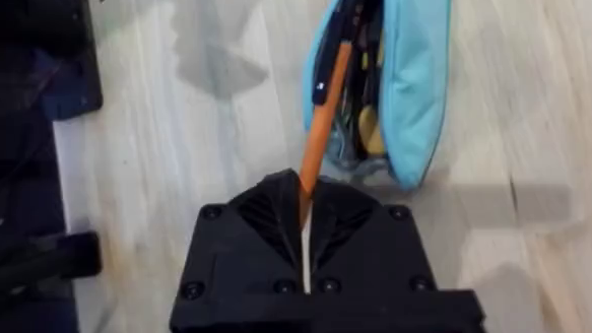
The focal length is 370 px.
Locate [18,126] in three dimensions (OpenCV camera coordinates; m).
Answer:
(-1.167, -0.170, 1.582)

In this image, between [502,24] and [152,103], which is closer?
[502,24]

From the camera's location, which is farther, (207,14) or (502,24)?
(207,14)

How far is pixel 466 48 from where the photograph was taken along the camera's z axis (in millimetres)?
309

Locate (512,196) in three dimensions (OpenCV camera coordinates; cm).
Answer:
(17.6, 2.4, 29.9)

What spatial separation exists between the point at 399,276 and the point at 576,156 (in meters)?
0.245

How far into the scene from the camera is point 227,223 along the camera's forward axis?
0.157 meters

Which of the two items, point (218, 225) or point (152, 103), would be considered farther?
point (152, 103)

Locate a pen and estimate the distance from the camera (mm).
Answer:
[319,132], 189 mm

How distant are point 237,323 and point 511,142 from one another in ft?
0.903

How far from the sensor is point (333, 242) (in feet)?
0.496

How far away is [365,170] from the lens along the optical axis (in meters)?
0.314

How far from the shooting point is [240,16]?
0.365 m

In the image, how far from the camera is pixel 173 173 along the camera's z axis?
383 millimetres

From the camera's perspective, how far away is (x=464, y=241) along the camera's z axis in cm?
30.8

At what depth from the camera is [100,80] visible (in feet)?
1.341

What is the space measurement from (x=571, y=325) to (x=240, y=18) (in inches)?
15.30

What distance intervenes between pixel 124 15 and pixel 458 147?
1.204ft
